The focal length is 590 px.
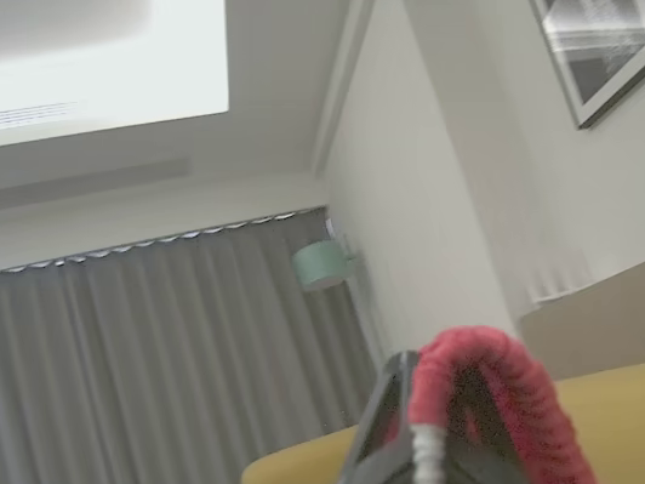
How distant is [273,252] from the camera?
390.7cm

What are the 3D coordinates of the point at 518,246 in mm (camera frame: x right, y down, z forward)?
(654, 11, 1923)

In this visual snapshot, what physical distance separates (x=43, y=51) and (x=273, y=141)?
1262 mm

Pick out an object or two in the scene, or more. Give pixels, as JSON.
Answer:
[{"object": "garment", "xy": [548, 442]}]

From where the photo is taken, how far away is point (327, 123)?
3.422 metres

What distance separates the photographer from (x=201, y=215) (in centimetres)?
389.5

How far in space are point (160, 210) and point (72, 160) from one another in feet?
1.964

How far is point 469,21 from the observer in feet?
7.247

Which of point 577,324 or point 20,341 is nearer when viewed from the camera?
point 577,324

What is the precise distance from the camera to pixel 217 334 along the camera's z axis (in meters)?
3.681

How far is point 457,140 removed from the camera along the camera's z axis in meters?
2.040

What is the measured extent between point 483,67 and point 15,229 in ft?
9.364

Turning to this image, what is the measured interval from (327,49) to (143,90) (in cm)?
91.5

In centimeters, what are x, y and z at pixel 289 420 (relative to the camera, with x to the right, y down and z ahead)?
(-19.9, 107.0, 353.9)

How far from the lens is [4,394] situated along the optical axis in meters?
3.444

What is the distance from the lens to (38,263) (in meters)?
3.679

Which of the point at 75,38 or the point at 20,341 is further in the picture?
the point at 20,341

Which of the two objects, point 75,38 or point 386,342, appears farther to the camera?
point 386,342
